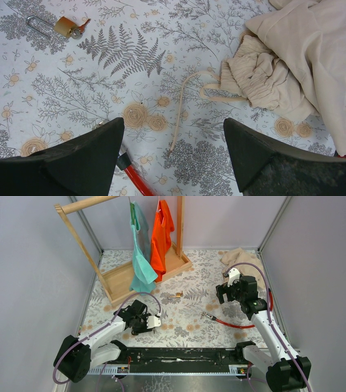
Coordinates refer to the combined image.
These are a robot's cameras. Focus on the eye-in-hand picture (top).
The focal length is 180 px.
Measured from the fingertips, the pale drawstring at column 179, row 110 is 16.1 cm away.
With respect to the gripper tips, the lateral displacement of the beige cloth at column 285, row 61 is 17.2 cm to the right.
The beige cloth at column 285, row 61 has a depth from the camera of 27.0 cm.
